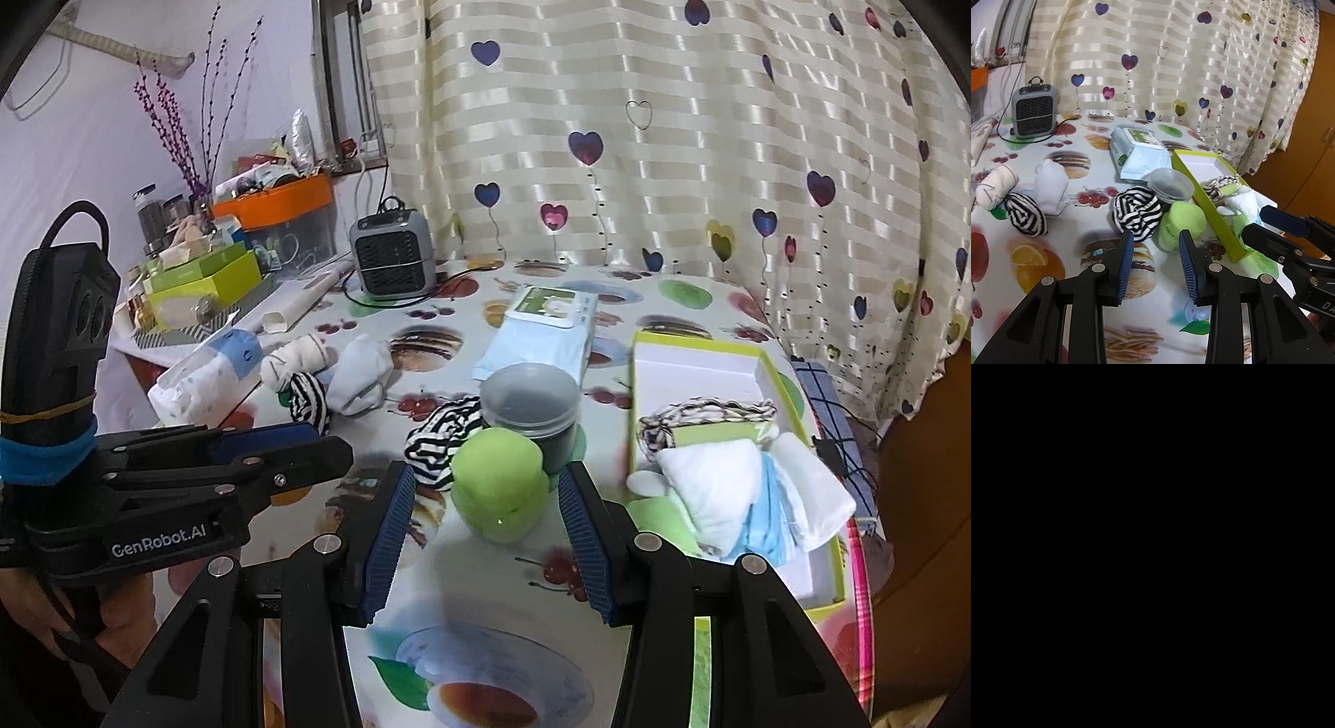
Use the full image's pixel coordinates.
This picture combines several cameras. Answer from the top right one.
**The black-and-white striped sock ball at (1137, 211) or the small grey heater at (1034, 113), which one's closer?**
black-and-white striped sock ball

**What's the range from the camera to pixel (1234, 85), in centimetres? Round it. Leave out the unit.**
65

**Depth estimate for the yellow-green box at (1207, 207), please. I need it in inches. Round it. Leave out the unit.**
11

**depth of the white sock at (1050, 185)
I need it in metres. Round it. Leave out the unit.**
0.21

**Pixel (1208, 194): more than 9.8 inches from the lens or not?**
yep

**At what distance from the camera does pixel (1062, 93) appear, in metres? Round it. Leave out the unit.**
0.48

